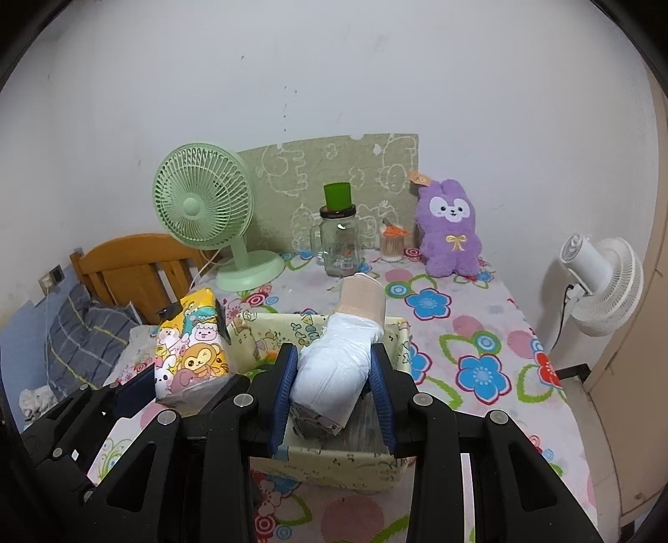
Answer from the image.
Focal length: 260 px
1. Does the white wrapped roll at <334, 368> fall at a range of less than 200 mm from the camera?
Yes
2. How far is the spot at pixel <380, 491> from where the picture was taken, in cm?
18.4 cm
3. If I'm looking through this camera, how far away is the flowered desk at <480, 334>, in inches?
13.5 in
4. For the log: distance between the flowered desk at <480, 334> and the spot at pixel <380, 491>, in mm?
269 mm
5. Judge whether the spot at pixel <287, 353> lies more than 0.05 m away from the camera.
Yes
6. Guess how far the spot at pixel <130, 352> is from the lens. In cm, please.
50.5 cm
